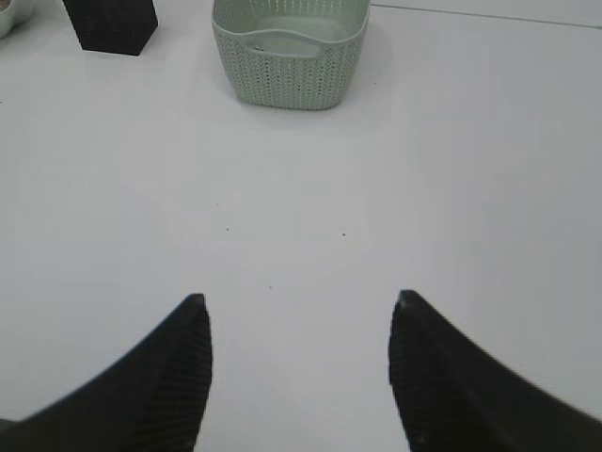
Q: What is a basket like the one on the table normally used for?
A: It is normally used for storing or carrying small items.
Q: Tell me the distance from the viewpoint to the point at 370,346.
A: Approximately 34.4 cm.
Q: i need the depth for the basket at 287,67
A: Approximately 44.2 cm.
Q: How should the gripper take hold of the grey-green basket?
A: Grip it gently by the rim and keep it level while lifting.
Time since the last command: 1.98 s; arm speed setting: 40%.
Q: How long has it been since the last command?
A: 1.98 s
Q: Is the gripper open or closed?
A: The gripper is open.
